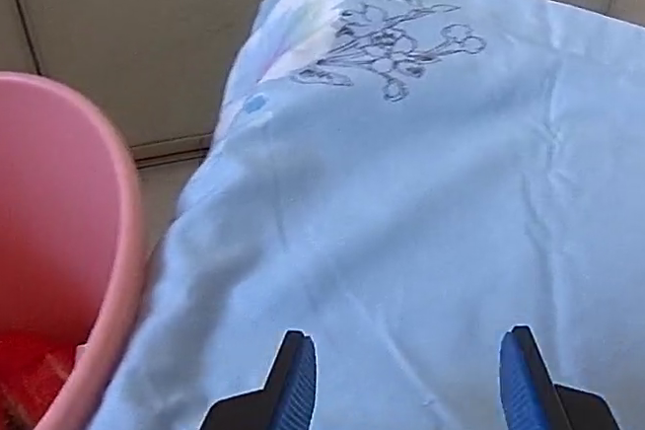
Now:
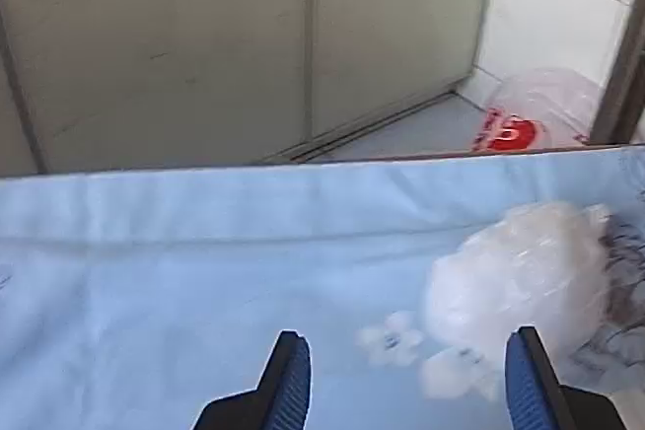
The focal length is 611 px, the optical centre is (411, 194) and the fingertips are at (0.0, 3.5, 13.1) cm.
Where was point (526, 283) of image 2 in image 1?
out of view
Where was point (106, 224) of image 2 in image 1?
[565, 39]
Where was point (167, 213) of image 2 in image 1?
[616, 48]
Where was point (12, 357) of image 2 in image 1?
[482, 107]
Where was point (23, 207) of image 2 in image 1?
[486, 4]
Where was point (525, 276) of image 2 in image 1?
out of view
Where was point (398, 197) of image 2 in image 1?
out of view
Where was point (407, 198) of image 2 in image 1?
out of view
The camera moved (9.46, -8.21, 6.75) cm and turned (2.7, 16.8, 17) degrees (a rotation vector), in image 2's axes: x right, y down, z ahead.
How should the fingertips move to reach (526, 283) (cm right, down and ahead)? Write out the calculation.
In image 1: out of view, so can't triangulate
Depth ≈ 19.2 cm
Right of the camera = (x − centre x) × depth / focal length = (526 − 411) × 19.2 / 611 = 3.6 cm
Down from the camera = (y − centre y) × depth / focal length = (283 − 194) × 19.2 / 611 = 2.8 cm
From the fingertips = (right, down, depth) − fingertips = (3.6, 2.8, 19.2) − (0.0, 3.5, 13.1) = (3.6, -0.7, 6.1) cm
If I closed now, would that point be between the fingertips? no
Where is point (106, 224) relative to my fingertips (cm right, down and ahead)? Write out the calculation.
In image 1: (565, 39)
Lens distortion: too large to triangulate
Depth ≈ 23.3 cm
Right of the camera ≈ -12.8 cm
Down from the camera ≈ 1.2 cm
From the fingertips = (right, down, depth) − fingertips = (-12.8, 1.2, 23.3) − (0.0, 3.5, 13.1) = (-12.8, -2.3, 10.2) cm
If I closed now, would that point be between the fingertips? no
